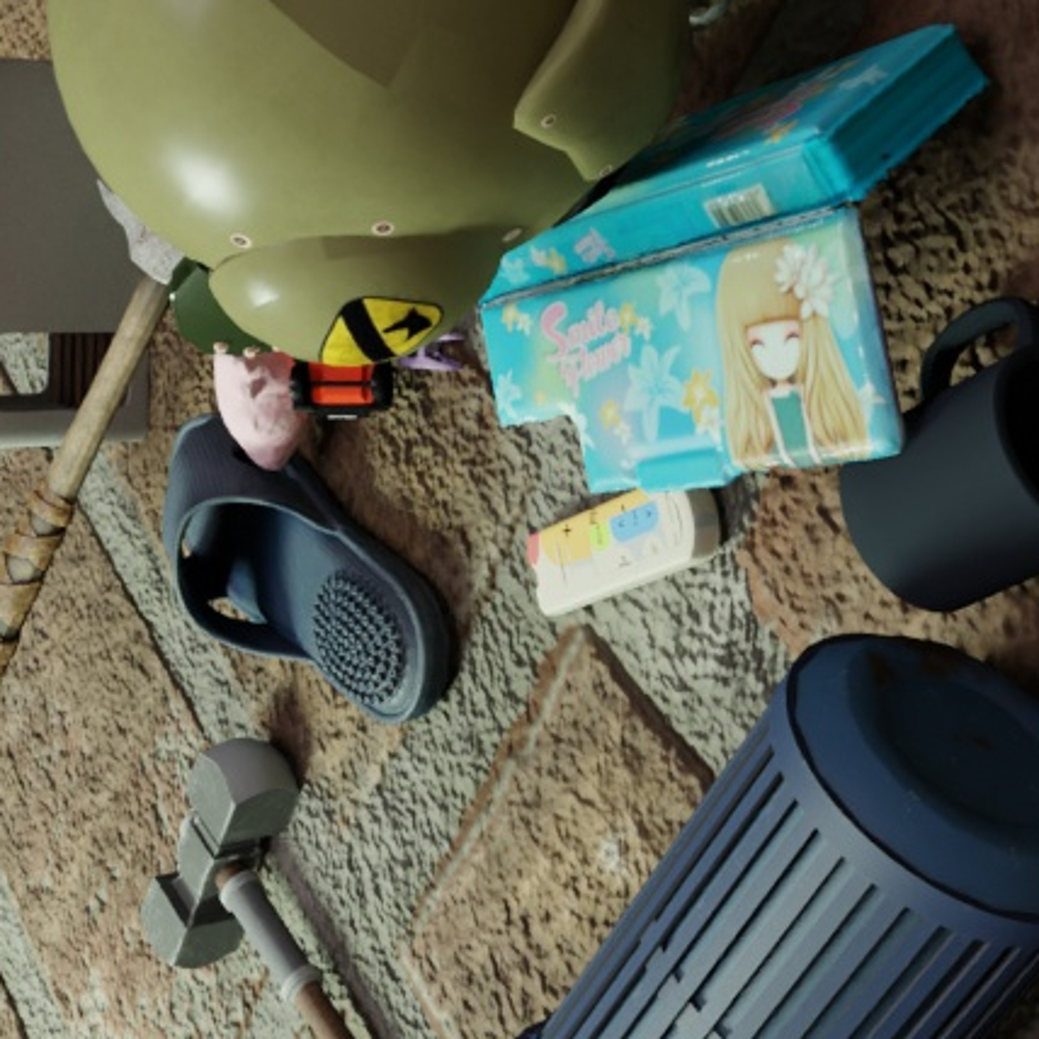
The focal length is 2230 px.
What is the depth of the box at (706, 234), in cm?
86.2
